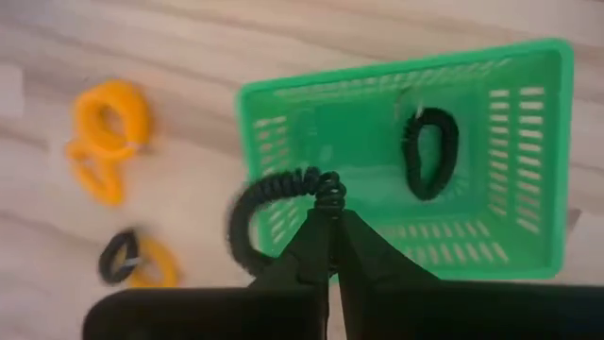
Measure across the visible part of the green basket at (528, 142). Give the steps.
True size: about 15.5 cm
Edge pixels: (245, 159), (568, 159)
Size in the image = 568 - 245 = 323 px
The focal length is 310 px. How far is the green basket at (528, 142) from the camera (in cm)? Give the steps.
Distance from the camera = focal length * true size / size in the image = 310 * 15.5 / 323 = 14.9 cm
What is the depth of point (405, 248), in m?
0.19
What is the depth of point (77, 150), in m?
0.25
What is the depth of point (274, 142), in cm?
19.1
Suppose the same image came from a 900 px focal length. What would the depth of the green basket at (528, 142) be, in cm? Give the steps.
Distance from the camera = focal length * true size / size in the image = 900 * 15.5 / 323 = 43.2 cm
